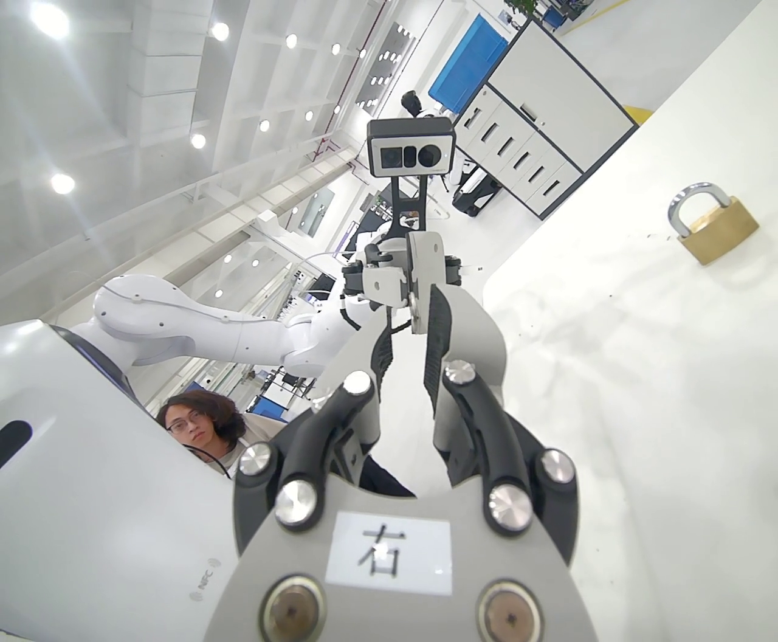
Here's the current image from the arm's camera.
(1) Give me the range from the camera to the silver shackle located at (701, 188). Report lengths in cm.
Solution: 18.9 centimetres
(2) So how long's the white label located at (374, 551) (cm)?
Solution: 2.1 centimetres
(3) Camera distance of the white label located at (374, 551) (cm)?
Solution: 4.9 centimetres
